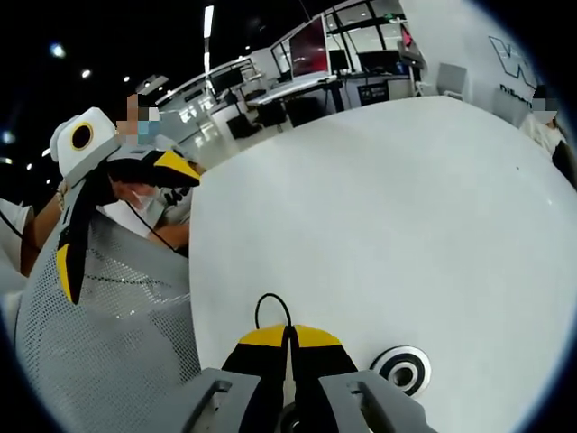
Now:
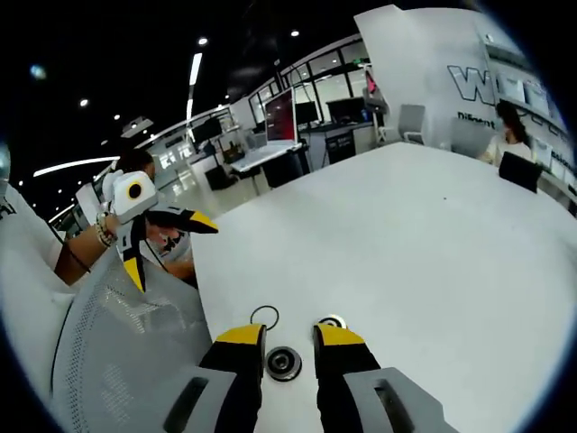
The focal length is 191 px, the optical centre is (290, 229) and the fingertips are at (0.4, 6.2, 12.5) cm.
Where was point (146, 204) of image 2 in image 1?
[101, 152]
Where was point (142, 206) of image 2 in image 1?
[96, 156]
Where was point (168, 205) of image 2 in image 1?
[131, 148]
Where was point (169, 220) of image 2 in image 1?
[133, 171]
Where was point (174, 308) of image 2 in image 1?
[153, 285]
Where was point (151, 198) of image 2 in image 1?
[108, 142]
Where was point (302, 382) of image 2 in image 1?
out of view
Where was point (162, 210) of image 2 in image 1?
[123, 158]
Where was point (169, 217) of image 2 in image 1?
[132, 167]
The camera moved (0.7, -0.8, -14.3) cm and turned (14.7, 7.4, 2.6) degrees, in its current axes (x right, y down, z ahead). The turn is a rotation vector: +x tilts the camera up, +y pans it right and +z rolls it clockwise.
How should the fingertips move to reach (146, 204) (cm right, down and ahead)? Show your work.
Same point in image 1: (101, 152)
Lens distortion: too large to triangulate
Estimated depth ≈ 23.1 cm
Right of the camera ≈ -22.1 cm
Down from the camera ≈ -3.8 cm
Offset = (right, down, depth) - fingertips = (-22.1, -3.8, 23.1) - (0.4, 6.2, 12.5) = (-22.5, -10.0, 10.6) cm
Would the fingertips close on that exact spot? no
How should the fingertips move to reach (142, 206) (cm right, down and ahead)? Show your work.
Same point in image 1: (96, 156)
Lens distortion: too large to triangulate
Estimated depth ≈ 22.5 cm
Right of the camera ≈ -22.4 cm
Down from the camera ≈ -3.5 cm
Offset = (right, down, depth) - fingertips = (-22.4, -3.5, 22.5) - (0.4, 6.2, 12.5) = (-22.8, -9.7, 10.0) cm
Would the fingertips close on that exact spot? no
